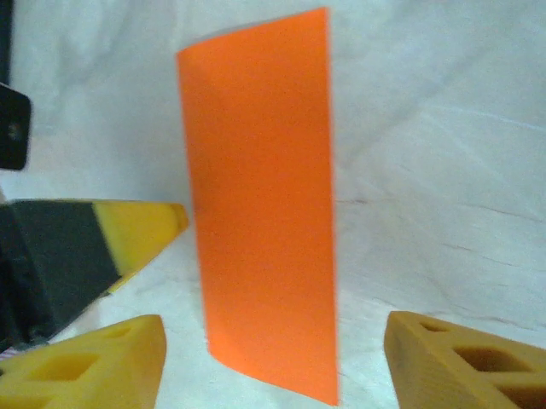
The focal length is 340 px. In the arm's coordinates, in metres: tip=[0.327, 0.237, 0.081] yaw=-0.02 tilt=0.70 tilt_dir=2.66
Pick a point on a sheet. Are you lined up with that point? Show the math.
Sheet: pixel (260, 196)
Spot straight below the gripper: (370, 261)
Offset right in the picture ≈ -0.063 m
Offset up in the picture ≈ 0.025 m
Picture right, in the arm's axes = (cos(yaw), sin(yaw)) = (cos(-0.02), sin(-0.02)) = (1.000, -0.020)
Picture up, in the arm's axes = (-sin(yaw), cos(yaw)) = (0.020, 1.000)
Move = offset right × picture right + offset up × picture up = -0.063 × (1.000, -0.020) + 0.025 × (0.020, 1.000) = (-0.062, 0.026) m
Goal = tip + move = (0.327, 0.237) + (-0.062, 0.026) = (0.265, 0.263) m
Distance to move = √((-0.062)² + 0.026²) = 0.067 m
Lined up (within 0.02 m)? 0.067 ≥ 0.02, so no
